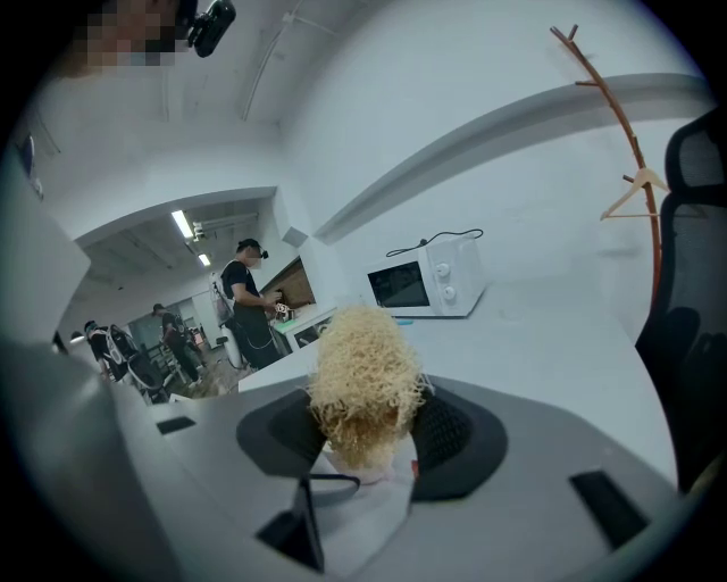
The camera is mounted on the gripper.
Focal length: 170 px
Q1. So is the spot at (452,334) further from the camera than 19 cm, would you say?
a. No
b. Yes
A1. b.

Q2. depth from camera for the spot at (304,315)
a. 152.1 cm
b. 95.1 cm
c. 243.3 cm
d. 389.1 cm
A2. a.

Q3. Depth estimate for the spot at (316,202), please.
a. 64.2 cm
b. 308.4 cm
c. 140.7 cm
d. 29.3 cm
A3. c.

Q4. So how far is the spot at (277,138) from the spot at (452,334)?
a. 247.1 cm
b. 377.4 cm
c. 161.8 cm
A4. a.

